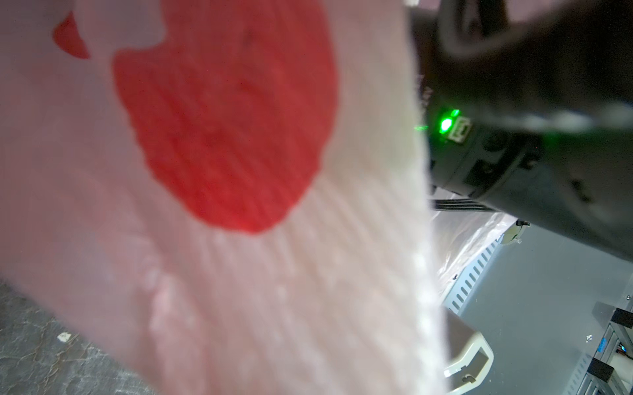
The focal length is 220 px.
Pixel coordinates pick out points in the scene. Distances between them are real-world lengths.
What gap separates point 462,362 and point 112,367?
13.15 inches

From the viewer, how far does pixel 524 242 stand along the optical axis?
1.133 feet

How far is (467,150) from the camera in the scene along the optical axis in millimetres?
72

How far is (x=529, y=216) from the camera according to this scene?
7.2cm

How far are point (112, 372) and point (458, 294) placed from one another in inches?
15.06

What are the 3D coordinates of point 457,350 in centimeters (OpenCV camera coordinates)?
(15.7, 16.0, 24.4)

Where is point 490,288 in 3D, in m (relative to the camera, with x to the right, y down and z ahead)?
(0.260, 0.128, 0.327)

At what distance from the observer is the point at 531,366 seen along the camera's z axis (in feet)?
1.222

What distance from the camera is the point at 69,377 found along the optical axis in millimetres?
173

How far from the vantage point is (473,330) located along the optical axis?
25.2 centimetres

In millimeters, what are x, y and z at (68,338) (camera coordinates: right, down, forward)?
(-190, 103, 171)

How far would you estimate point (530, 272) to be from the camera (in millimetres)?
357

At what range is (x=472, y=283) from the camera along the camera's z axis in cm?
31.2

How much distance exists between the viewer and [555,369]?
396 mm
